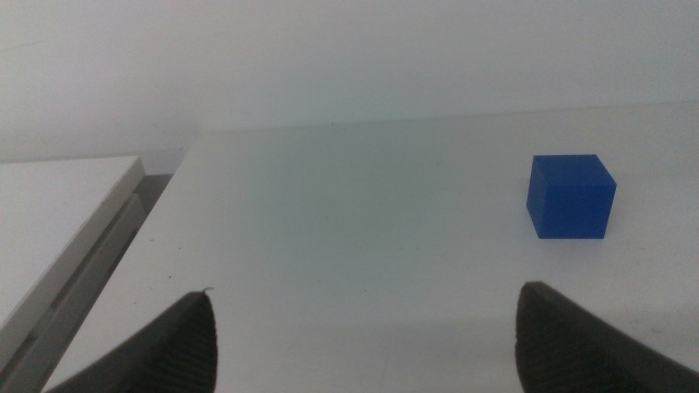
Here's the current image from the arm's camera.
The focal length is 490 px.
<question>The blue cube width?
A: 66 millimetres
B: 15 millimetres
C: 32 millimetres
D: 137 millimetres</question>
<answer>A</answer>
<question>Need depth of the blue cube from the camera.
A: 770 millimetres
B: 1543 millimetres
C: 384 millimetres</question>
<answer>C</answer>
